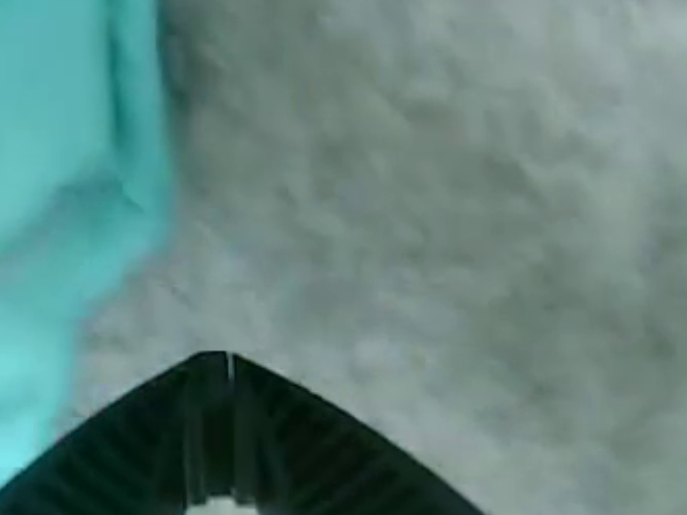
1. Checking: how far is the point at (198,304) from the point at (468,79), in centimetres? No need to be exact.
6
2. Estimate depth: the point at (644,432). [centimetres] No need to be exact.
19
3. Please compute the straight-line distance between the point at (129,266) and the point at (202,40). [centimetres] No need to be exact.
4
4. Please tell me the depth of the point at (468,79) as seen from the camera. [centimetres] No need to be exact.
15
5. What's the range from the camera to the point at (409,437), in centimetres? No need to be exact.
18
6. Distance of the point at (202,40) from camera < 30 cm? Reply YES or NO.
YES
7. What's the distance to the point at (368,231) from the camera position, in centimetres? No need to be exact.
16
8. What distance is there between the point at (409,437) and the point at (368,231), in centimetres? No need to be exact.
5
